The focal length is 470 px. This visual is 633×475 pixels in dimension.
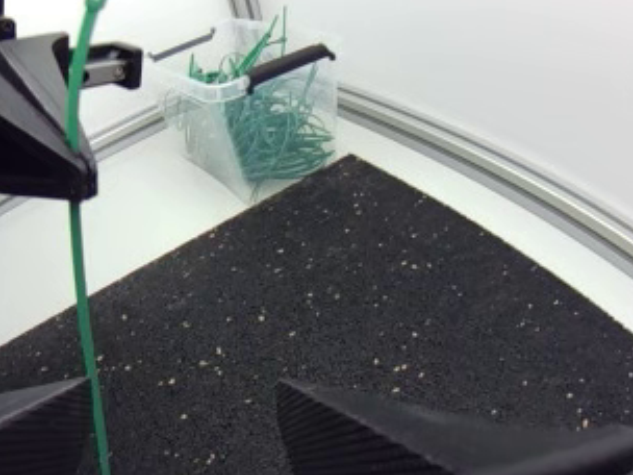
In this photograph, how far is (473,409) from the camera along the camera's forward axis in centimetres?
34.0

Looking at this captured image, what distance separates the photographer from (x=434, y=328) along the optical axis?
404 mm

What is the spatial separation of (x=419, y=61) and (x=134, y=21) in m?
0.482

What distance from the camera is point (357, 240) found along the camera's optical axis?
501 mm

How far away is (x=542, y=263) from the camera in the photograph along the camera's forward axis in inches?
18.17

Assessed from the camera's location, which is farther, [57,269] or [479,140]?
[479,140]

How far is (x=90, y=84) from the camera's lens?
0.185m

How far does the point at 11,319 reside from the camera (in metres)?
0.473

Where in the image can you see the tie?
(82, 271)

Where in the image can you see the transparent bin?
(252, 101)

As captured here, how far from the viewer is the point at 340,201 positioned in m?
0.556

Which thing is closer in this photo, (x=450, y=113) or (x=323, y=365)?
(x=323, y=365)

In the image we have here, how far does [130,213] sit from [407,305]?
0.397m

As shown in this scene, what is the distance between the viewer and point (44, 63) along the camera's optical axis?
131 millimetres

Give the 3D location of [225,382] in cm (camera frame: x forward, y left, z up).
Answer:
(38.2, 7.3, -12.2)

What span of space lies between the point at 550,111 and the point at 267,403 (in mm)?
438

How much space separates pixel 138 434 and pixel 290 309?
17.8 centimetres

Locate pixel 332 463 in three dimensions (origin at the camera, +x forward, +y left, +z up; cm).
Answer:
(7.7, -0.4, -3.9)
